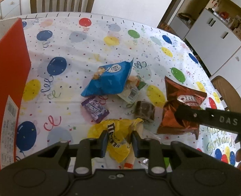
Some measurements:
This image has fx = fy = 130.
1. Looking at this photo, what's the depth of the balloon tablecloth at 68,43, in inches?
Roughly 10.3 in.
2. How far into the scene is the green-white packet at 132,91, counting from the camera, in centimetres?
Looks like 20.1 cm.
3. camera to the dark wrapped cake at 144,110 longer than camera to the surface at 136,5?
No
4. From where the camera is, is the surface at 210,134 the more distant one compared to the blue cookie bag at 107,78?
Yes
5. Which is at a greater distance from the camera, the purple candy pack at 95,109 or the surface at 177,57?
The farther one is the surface at 177,57.
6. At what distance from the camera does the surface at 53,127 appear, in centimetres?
The surface at 53,127 sits about 16.3 cm away.
